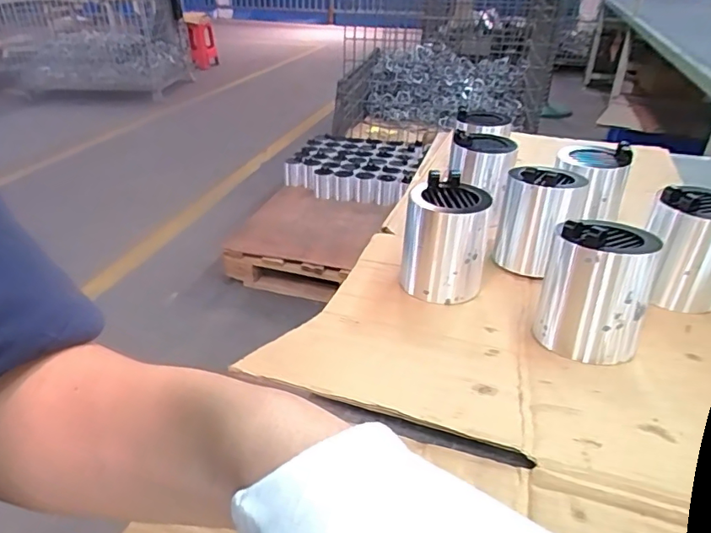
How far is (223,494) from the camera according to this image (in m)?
0.15

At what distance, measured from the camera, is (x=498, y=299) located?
597 mm

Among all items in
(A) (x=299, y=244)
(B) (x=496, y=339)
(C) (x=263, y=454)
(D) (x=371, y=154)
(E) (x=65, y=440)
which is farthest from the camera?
(D) (x=371, y=154)

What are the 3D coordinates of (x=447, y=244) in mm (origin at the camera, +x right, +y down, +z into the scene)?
(95, -24, 550)

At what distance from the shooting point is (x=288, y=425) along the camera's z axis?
5.50 inches

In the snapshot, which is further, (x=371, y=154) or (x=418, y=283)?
(x=371, y=154)

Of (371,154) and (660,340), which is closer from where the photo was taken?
(660,340)

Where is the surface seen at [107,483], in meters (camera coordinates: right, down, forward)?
(-0.091, 0.079, 0.185)

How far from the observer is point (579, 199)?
0.60m

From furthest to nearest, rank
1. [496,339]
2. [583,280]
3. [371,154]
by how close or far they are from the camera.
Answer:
[371,154] → [496,339] → [583,280]

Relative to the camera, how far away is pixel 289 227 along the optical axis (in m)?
2.14

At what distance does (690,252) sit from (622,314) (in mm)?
149

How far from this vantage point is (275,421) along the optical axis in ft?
0.46

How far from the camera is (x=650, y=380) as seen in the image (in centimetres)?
46.9

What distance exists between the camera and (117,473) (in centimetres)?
17.9

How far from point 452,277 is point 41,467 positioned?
434 millimetres

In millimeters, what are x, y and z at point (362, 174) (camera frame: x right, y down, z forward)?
(28, -410, 2328)

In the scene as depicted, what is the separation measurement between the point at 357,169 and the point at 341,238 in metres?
0.50

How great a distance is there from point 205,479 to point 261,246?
181.8 centimetres

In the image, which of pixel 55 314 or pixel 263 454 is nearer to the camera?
pixel 263 454

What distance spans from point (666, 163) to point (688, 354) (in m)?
0.65

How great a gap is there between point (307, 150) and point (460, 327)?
222.2 cm

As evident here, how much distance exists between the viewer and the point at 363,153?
2575 mm
